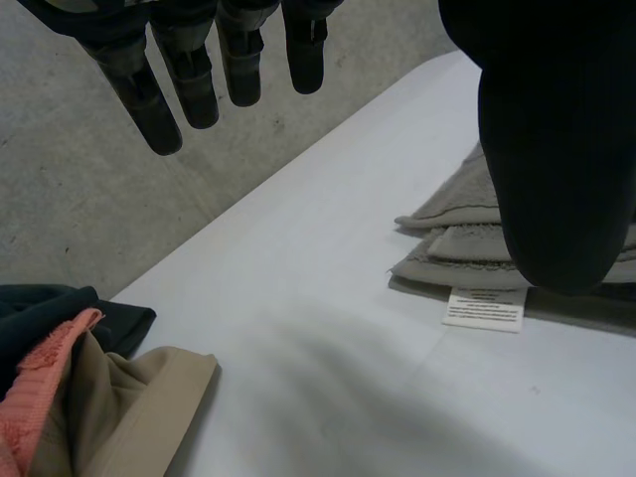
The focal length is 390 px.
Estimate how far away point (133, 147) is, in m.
0.616
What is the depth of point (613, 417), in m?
0.155
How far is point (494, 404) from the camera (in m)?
0.184
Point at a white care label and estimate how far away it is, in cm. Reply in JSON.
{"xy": [484, 308], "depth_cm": 23.1}
